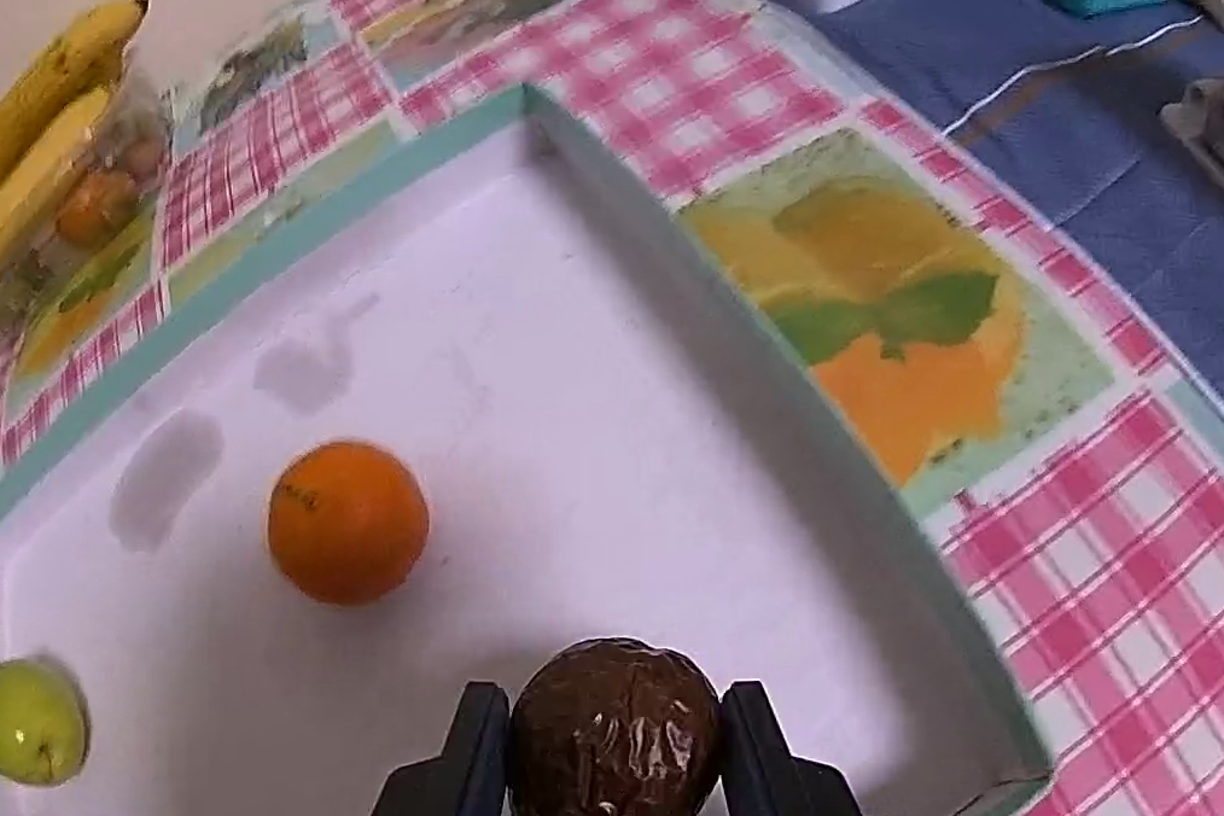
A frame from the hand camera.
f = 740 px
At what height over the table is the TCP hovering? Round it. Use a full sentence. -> The fingertips are 1 inch off the table.
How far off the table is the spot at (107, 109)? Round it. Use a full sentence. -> The spot at (107, 109) is 2 inches above the table.
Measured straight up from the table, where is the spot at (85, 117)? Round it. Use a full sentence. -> Relative to the table, the height of the spot at (85, 117) is 2 inches.
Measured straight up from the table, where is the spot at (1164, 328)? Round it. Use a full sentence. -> The spot at (1164, 328) is 0 inches above the table.
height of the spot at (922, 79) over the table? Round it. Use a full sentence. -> The spot at (922, 79) is 0 inches above the table.
